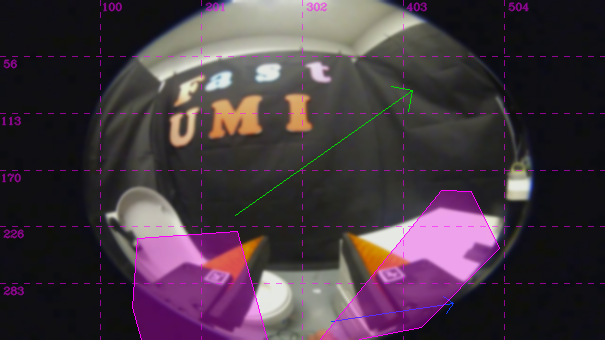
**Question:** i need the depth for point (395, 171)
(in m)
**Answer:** 1.002 m from the camera.

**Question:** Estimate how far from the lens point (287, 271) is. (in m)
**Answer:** Somewhere near 0.988 m.

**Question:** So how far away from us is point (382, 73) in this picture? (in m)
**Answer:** Roughly 0.943 m from the viewpoint.

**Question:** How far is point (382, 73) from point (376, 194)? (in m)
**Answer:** Close to 1.200 m.

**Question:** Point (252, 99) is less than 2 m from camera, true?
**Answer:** Yep.

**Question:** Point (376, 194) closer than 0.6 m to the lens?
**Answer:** Nope.

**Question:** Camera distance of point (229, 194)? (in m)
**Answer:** Point (229, 194) sits about 0.969 m away.

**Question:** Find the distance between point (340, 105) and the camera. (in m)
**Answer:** I'd say 1.026 m.

